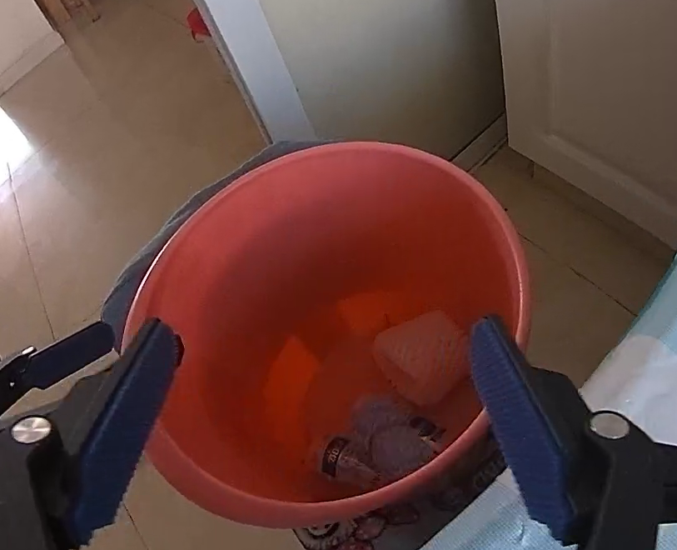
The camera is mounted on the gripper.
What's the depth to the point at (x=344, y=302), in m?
0.453 metres

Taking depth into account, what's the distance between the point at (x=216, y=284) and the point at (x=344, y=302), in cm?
14.5 centimetres

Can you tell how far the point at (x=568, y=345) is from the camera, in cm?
68.8 centimetres

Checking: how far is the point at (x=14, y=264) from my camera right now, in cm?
119.2 centimetres

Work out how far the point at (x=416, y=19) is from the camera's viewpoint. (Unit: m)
0.618 metres

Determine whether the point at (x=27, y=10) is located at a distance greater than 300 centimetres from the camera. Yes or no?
no

